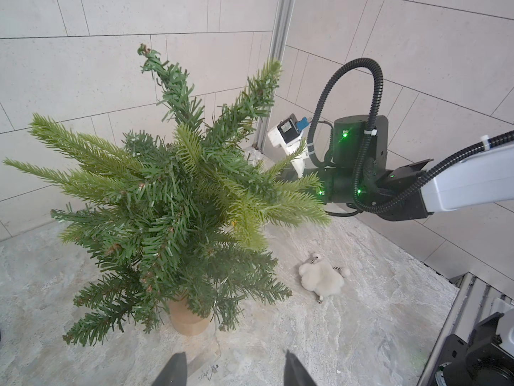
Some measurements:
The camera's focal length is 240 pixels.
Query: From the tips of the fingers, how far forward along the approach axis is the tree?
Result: 148 mm
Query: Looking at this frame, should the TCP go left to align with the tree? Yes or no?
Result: yes
